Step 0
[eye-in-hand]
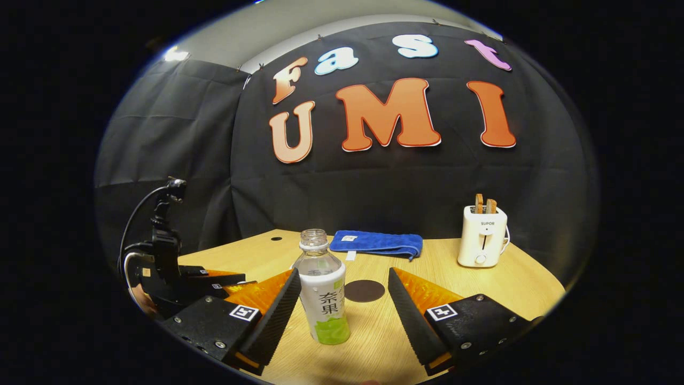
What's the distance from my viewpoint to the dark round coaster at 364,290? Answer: approximately 12.1 inches
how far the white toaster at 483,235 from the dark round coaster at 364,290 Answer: approximately 11.7 inches
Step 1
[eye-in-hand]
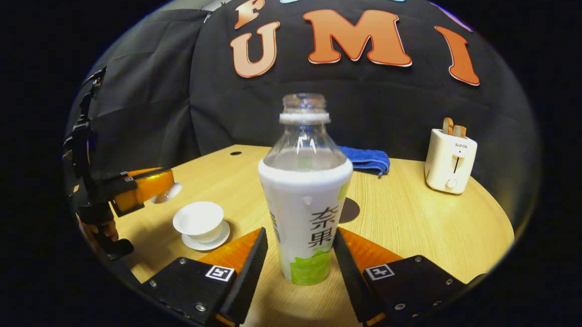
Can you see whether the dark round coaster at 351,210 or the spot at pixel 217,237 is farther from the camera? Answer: the dark round coaster at 351,210
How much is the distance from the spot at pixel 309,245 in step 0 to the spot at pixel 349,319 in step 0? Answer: approximately 7.9 inches
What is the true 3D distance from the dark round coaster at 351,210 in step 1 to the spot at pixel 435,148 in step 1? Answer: approximately 11.0 inches
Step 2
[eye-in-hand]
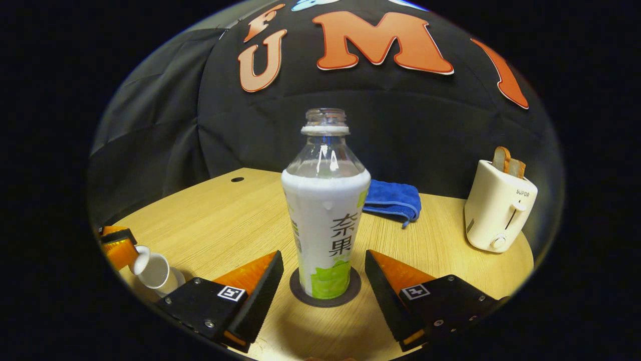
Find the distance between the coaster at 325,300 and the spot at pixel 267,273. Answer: approximately 3.5 inches
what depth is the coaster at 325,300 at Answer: approximately 5.2 inches
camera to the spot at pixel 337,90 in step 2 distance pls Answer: approximately 12.8 inches
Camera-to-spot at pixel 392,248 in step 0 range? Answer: approximately 18.0 inches
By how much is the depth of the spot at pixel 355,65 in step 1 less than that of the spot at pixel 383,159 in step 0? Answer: 6.2 inches
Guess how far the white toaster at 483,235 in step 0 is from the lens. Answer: approximately 10.8 inches
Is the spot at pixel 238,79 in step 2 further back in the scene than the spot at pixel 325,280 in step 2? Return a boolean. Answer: true
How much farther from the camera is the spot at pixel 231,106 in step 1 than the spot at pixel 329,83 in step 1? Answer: approximately 9.1 inches
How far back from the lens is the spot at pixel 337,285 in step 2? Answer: approximately 4.9 inches
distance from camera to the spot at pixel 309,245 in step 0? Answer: approximately 6.2 inches
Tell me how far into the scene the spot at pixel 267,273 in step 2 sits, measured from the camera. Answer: approximately 3.9 inches
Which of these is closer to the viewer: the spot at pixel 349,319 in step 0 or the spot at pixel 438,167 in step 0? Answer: the spot at pixel 349,319 in step 0
